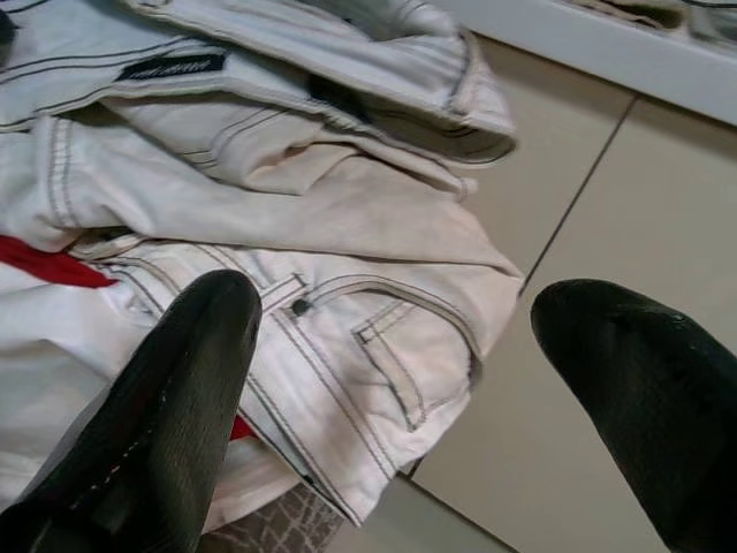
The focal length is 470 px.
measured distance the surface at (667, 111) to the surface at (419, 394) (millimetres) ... 309
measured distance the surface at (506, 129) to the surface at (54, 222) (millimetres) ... 224
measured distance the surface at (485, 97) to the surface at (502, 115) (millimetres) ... 14
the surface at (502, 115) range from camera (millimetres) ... 246
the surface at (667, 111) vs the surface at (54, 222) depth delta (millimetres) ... 156
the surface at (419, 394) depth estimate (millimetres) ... 232
